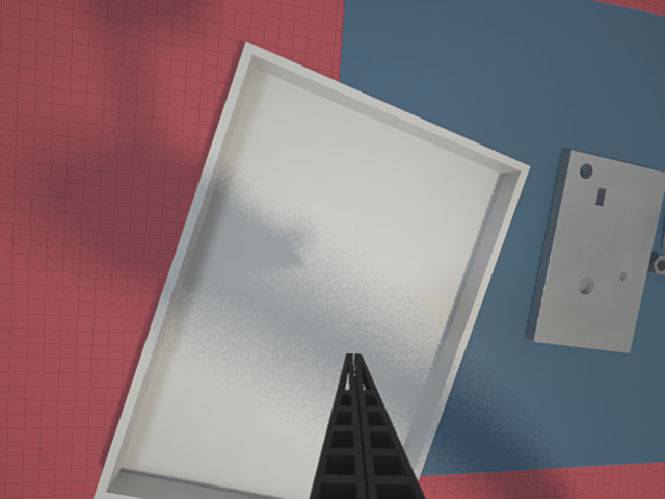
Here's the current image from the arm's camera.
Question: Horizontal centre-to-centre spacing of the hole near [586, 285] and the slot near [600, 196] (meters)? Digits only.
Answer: 0.075

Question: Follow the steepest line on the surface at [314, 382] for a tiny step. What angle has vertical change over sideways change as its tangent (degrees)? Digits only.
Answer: 0

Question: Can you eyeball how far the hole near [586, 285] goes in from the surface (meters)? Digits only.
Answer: 0.005

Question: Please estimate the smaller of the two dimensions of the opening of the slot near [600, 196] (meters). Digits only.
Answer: 0.007

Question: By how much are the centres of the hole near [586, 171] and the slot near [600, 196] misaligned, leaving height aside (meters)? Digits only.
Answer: 0.026

